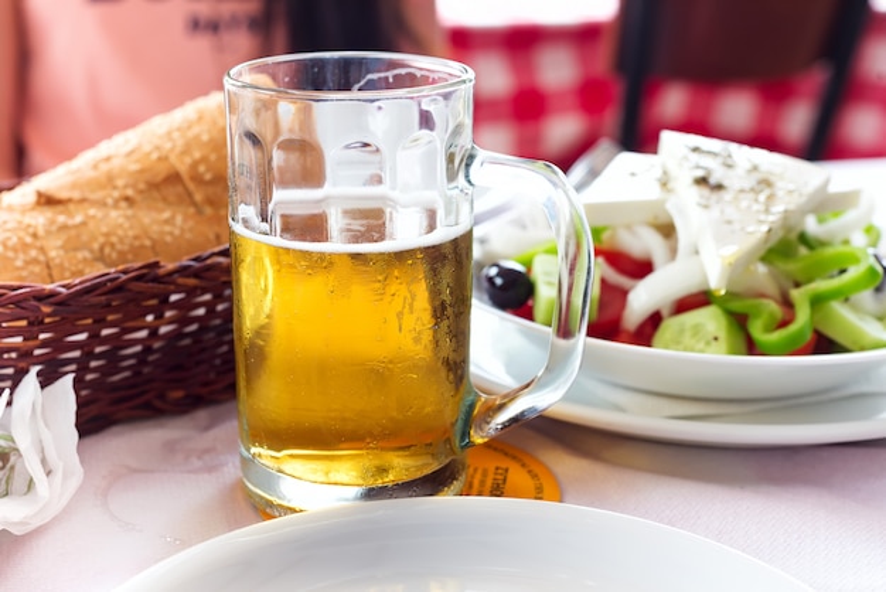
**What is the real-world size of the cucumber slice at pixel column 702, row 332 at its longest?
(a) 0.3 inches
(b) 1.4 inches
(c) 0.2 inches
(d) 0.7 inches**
b

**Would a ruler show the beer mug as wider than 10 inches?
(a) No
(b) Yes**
a

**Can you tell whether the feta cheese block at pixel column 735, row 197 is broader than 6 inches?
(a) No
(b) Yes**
a

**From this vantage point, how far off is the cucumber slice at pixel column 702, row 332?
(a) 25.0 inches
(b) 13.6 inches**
a

